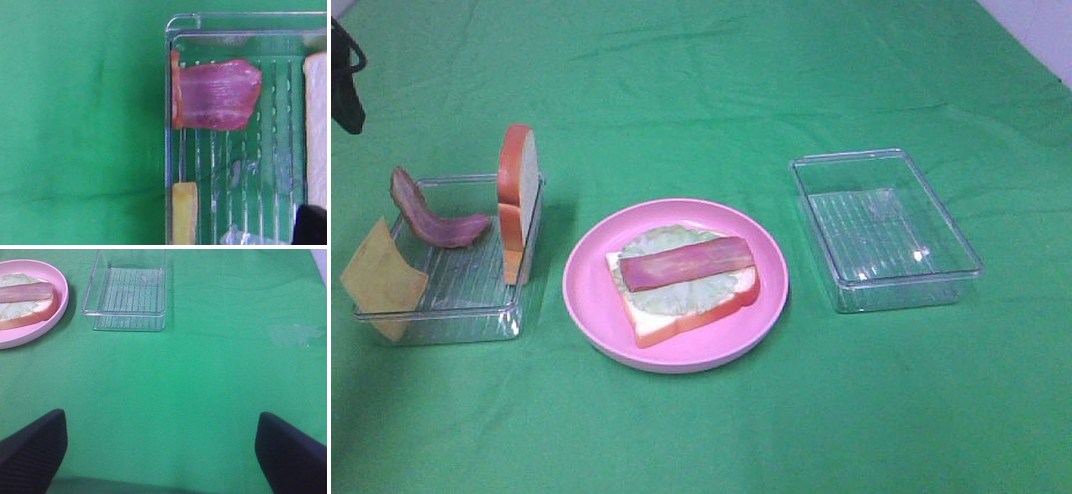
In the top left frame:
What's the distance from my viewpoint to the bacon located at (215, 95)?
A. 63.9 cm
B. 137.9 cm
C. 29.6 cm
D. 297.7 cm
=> C.
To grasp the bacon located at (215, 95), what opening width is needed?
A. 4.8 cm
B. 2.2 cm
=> A.
